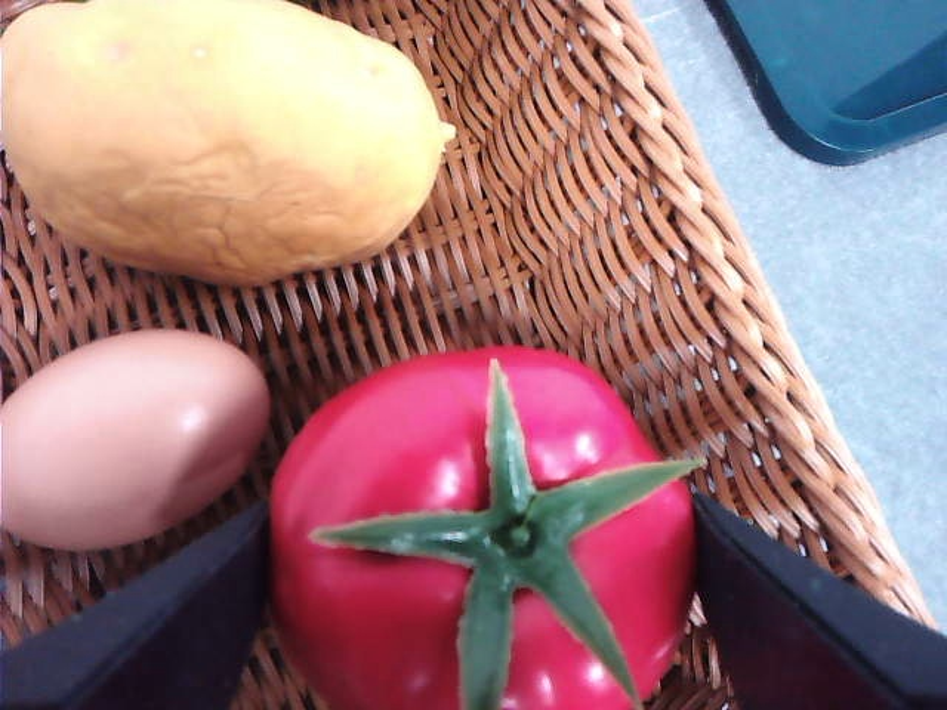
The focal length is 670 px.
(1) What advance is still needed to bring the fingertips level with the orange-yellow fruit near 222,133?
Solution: 1.4 in
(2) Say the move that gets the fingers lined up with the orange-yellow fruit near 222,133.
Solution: 2.1 in left, then 2.6 in up
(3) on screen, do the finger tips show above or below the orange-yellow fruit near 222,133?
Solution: below
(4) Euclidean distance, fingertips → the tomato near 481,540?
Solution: 1.1 in
